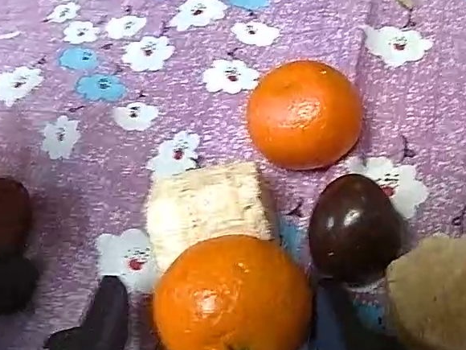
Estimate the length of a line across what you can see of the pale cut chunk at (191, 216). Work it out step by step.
True size ~ 3.2 cm
Endpoints: (147, 233), (263, 191)
Size in the image = sqrt((263 - 147)**2 + (233 - 191)**2) = 123 px
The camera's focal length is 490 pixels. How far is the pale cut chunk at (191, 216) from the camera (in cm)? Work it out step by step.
Distance from the camera = focal length * true size / size in the image = 490 * 3.2 / 123 = 12.7 cm
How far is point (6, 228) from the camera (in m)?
0.156
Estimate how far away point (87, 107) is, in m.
0.192
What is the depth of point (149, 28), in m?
0.219
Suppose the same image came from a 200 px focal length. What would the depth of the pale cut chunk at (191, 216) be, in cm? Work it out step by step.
Distance from the camera = focal length * true size / size in the image = 200 * 3.2 / 123 = 5.2 cm
